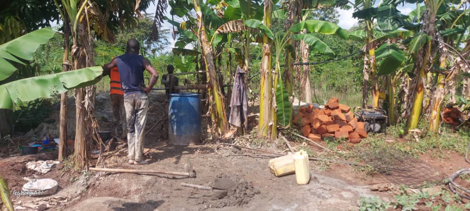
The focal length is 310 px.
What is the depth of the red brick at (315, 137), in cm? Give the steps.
Endpoints: (307, 136), (321, 138)
Actual size ~ 32.2 cm
Size in the image = sqrt((321 - 307)**2 + (138 - 136)**2) = 14 px
Distance = focal length * actual size / size in the image = 310 * 32.2 / 14 = 713.0 cm
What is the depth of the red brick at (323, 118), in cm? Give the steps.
Endpoints: (316, 117), (330, 117)
Actual size ~ 32.7 cm
Size in the image = 330 - 316 = 14 px
Distance = focal length * actual size / size in the image = 310 * 32.7 / 14 = 724.1 cm
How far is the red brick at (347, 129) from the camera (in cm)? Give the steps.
Endpoints: (340, 127), (353, 131)
Actual size ~ 32.7 cm
Size in the image = sqrt((353 - 340)**2 + (131 - 127)**2) = 14 px
Distance = focal length * actual size / size in the image = 310 * 32.7 / 14 = 724.1 cm
